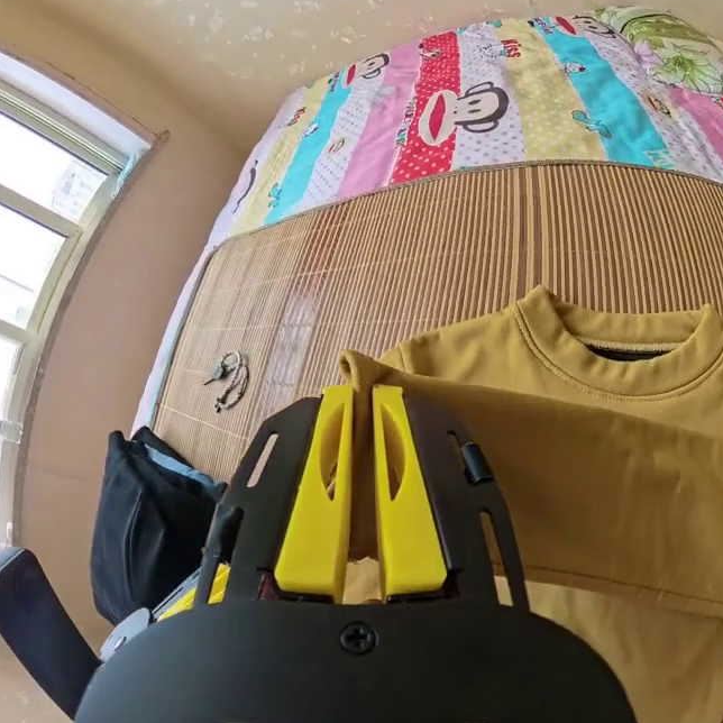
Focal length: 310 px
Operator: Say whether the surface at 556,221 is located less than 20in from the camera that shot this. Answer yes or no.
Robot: yes
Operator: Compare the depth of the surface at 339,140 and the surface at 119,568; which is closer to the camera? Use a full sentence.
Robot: Of the surface at 119,568 and the surface at 339,140, the one nearer the lens is the surface at 119,568.
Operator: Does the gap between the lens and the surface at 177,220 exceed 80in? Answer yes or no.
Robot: no
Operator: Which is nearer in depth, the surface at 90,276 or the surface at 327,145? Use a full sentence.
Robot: Of the surface at 90,276 and the surface at 327,145, nearest the camera position is the surface at 327,145.
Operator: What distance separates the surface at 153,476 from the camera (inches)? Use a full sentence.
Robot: The estimated depth of the surface at 153,476 from the camera is 16.1in.
